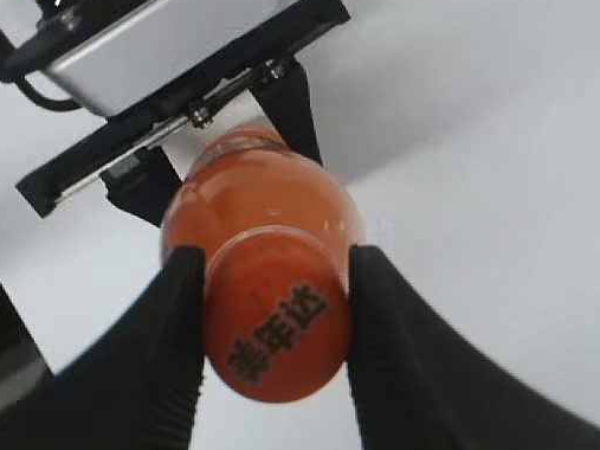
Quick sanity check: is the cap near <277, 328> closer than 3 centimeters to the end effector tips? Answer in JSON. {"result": true}
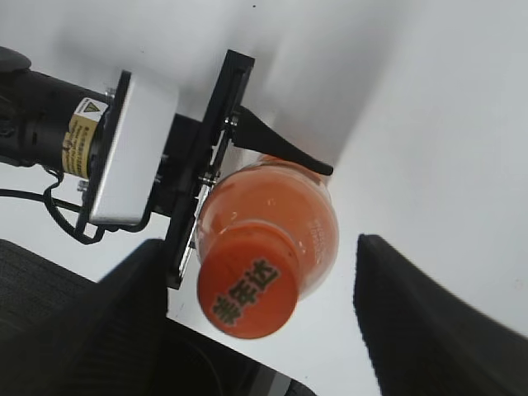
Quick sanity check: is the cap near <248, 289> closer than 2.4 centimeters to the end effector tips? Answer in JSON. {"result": true}
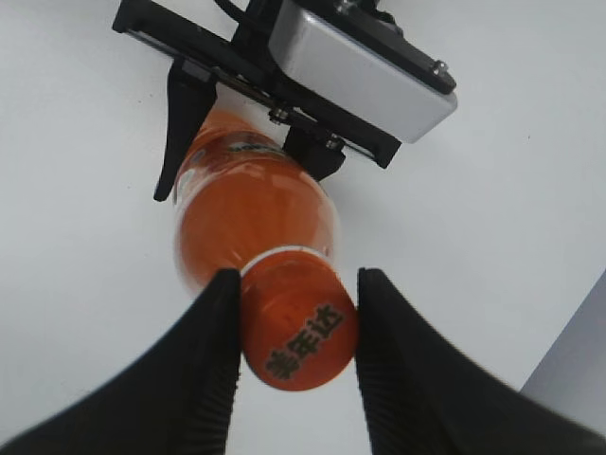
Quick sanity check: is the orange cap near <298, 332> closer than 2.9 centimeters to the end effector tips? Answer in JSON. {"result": true}
